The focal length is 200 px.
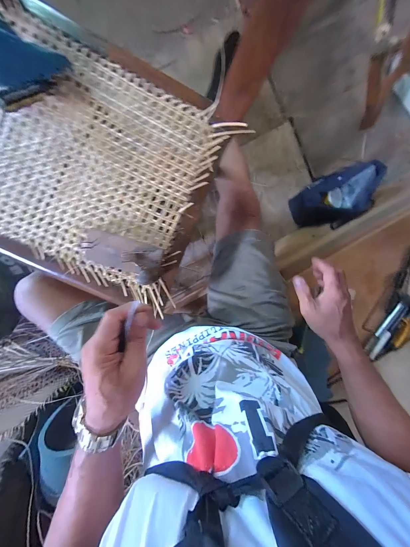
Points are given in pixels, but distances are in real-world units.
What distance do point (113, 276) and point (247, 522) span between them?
1.169 ft

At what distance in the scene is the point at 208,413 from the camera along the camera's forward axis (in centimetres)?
26.8

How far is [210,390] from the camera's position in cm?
28.6

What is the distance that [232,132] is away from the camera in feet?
1.137

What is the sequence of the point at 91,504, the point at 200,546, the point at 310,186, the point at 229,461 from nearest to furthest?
the point at 200,546 < the point at 229,461 < the point at 91,504 < the point at 310,186

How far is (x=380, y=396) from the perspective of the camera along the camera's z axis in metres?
0.304

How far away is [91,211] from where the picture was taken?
35.4 centimetres

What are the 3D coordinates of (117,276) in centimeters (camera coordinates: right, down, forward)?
(-16.7, 0.5, 37.8)

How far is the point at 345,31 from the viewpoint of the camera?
712mm

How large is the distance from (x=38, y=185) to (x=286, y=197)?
78.0cm

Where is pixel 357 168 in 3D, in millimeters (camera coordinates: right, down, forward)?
(488, -335, 635)

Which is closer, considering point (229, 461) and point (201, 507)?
point (201, 507)

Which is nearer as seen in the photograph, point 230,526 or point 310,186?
point 230,526

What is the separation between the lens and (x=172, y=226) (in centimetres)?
37.1

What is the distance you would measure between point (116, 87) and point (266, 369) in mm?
515

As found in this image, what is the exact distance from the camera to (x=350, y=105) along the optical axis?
798 millimetres

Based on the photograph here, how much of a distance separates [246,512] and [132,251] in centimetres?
33.2

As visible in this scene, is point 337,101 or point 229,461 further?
point 337,101

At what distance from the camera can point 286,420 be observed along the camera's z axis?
242 mm

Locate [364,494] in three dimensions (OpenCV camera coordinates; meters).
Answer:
(0.120, 0.166, 0.149)

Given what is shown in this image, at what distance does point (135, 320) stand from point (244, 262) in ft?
0.981

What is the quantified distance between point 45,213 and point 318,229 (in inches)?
29.03

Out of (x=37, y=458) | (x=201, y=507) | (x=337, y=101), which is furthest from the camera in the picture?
(x=337, y=101)
